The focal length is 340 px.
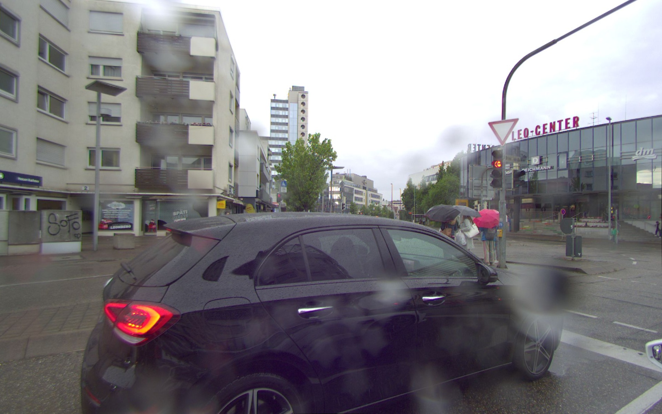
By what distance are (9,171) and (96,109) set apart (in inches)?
303

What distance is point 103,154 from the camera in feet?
82.9

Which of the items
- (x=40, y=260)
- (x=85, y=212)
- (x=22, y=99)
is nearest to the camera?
(x=40, y=260)

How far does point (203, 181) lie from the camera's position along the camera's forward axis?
21.8 metres

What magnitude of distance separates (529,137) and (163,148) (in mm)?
22004

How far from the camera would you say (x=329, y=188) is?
107ft

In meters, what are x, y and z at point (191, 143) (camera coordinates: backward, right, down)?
(-22.93, -9.58, -4.26)

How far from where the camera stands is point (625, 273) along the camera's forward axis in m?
9.42

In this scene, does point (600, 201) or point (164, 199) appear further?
point (600, 201)

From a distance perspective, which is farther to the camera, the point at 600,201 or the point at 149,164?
the point at 600,201

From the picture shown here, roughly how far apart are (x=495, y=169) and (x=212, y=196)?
133ft

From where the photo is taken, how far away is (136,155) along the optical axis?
70.9ft

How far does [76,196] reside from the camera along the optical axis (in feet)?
72.6

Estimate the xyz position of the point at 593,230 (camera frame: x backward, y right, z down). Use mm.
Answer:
(-37633, 28863, 2196)

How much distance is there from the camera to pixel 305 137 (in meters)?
32.5

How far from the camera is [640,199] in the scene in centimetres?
3826

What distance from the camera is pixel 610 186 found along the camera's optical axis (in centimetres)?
3622

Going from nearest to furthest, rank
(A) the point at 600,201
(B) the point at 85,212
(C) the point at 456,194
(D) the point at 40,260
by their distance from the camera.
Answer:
(D) the point at 40,260 → (B) the point at 85,212 → (A) the point at 600,201 → (C) the point at 456,194

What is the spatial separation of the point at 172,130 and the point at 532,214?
47.9 metres

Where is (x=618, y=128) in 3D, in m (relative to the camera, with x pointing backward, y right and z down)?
(-35.82, 30.00, -8.18)

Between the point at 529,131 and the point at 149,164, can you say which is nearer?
the point at 529,131

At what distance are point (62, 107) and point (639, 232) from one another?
5308cm

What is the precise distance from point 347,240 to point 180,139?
21.5 meters
